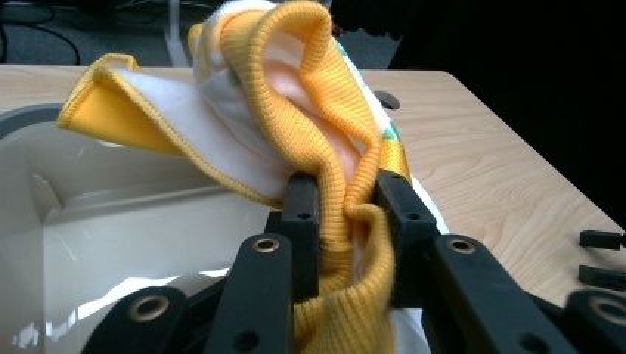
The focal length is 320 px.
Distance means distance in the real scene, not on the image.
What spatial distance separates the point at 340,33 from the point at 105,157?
7.421ft

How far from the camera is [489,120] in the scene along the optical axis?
23.30 inches

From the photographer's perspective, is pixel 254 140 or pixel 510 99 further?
pixel 510 99

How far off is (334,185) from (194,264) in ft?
0.636

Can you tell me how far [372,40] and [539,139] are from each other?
5.493 feet

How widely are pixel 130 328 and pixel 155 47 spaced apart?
170.0 cm

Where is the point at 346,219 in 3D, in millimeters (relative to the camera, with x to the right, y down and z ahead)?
(10, 12, 94)

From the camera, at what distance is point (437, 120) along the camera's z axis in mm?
530

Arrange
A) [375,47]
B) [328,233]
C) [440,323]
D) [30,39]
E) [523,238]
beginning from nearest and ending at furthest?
[440,323]
[328,233]
[523,238]
[30,39]
[375,47]

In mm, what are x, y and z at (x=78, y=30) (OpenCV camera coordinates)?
(-1019, -642, 1388)

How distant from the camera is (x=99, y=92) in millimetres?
103

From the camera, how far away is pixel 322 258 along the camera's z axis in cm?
9.2

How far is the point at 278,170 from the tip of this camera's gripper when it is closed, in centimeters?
2.4

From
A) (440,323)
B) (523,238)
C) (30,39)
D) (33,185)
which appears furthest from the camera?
(30,39)

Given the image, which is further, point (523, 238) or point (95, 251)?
point (523, 238)

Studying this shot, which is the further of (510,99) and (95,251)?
(510,99)

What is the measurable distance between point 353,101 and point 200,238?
207 mm

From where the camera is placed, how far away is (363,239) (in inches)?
3.58

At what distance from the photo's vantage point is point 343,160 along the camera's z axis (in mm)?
105

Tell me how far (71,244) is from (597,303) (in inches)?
11.17

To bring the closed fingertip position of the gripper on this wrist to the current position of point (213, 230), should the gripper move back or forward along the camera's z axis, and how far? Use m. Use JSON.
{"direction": "forward", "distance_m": 0.160}

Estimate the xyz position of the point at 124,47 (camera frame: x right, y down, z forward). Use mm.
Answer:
(-831, -572, 1409)

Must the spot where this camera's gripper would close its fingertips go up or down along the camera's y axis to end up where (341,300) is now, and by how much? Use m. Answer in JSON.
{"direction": "down", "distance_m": 0.020}

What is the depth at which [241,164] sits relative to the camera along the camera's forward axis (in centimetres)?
11.2

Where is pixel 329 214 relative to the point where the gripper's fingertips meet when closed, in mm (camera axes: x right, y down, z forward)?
(-5, 4, -19)

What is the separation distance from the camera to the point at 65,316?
0.203 metres

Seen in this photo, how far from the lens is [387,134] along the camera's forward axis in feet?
0.381
